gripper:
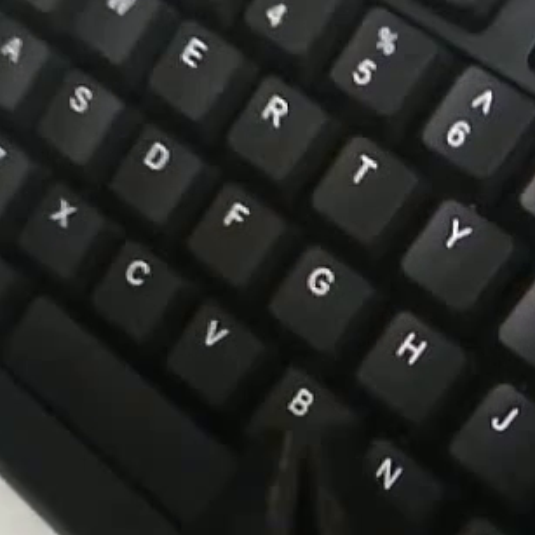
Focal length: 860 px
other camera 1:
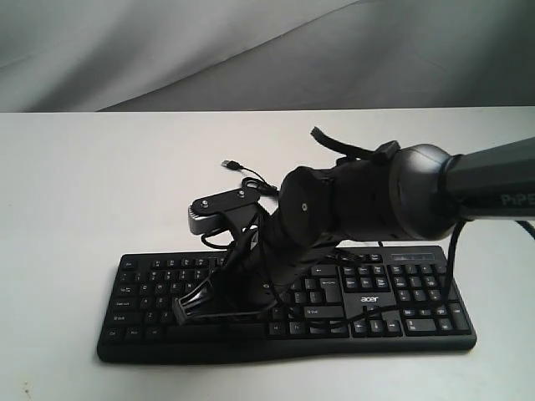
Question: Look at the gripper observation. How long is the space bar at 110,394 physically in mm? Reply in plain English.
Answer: The overall length of the space bar at 110,394 works out to 48 mm.

